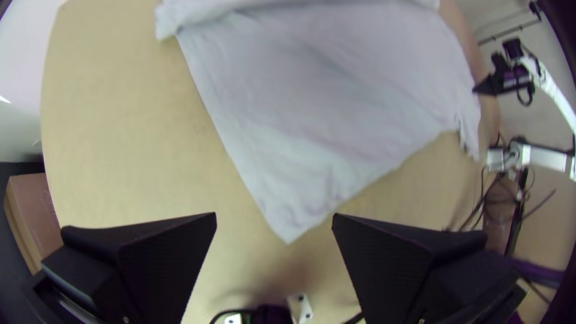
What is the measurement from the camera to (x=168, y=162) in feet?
0.670

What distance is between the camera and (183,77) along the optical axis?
0.676 feet

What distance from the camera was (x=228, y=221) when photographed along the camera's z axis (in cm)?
21.7

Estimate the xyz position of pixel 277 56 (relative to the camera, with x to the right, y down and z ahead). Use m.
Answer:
(0.003, -0.130, 0.226)

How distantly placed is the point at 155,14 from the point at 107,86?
0.118m

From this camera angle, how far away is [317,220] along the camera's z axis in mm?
238

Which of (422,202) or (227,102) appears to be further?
(422,202)

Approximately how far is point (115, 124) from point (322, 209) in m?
0.270

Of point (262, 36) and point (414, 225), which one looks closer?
point (262, 36)

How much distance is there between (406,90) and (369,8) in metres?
0.160

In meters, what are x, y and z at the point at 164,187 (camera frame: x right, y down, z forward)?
(-0.121, 0.025, 0.203)

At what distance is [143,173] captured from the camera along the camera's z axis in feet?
0.649

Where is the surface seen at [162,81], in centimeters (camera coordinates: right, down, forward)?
(-12.9, -9.6, 20.1)

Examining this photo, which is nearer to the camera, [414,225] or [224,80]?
[224,80]

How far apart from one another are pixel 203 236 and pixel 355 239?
71 millimetres

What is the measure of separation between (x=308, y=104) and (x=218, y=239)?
7.32 inches

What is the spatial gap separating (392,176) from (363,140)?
0.239ft

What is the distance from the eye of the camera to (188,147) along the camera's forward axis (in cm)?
20.8

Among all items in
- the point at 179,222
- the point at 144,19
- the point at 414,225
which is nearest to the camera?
the point at 179,222

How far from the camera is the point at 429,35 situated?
295mm

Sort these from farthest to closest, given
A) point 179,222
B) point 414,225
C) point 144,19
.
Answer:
1. point 414,225
2. point 144,19
3. point 179,222

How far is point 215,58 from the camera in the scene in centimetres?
21.1

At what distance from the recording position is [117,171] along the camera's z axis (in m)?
0.190
